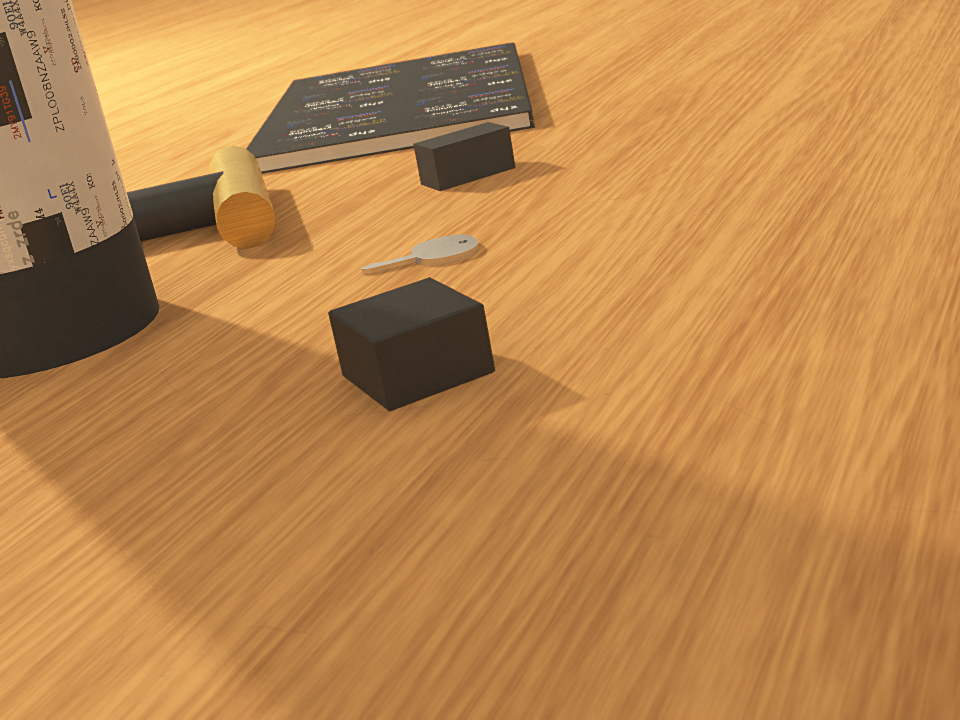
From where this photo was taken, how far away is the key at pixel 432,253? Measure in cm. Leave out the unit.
50.2
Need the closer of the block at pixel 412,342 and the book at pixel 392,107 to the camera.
block
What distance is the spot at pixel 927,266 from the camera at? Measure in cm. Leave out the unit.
41.0
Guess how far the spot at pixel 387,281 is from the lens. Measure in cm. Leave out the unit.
48.9
